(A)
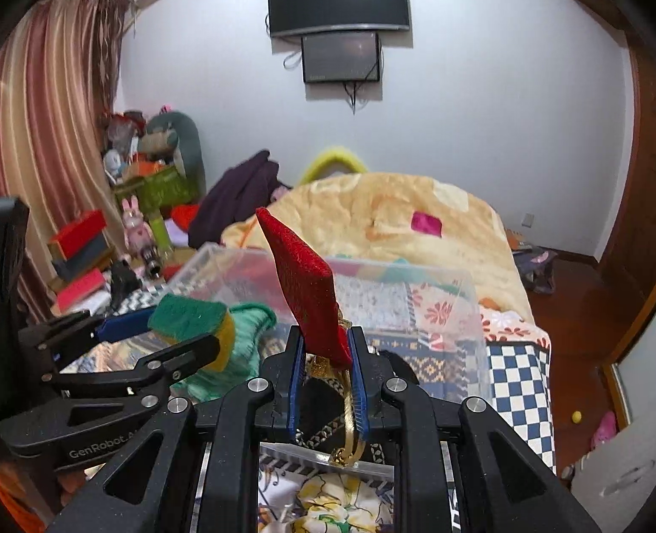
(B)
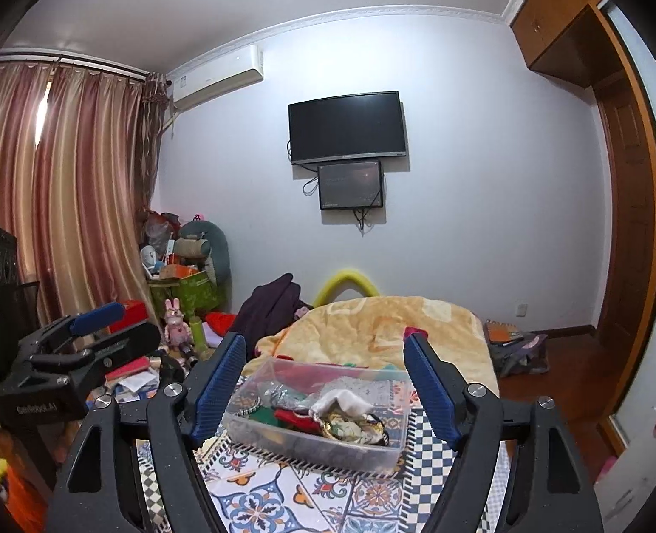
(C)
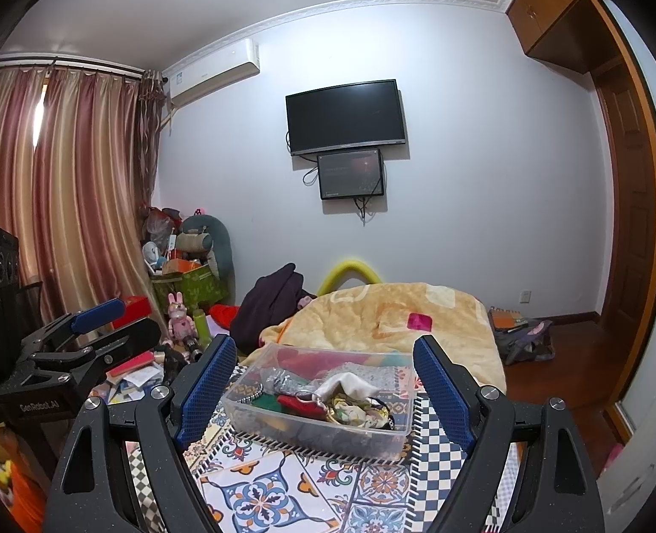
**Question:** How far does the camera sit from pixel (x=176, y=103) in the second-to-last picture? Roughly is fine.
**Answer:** 167 cm

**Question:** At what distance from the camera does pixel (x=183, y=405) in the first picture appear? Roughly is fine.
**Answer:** 6 cm

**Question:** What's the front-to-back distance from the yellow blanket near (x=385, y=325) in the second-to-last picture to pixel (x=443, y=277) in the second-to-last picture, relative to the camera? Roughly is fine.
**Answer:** 72 cm

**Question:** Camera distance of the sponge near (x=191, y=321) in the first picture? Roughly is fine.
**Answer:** 15 cm

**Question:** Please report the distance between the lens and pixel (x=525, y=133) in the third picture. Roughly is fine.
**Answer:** 120 cm

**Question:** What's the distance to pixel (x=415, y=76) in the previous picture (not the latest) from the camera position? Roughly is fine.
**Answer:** 133 cm

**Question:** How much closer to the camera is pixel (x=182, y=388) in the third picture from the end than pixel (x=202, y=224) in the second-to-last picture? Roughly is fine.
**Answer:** 167 cm

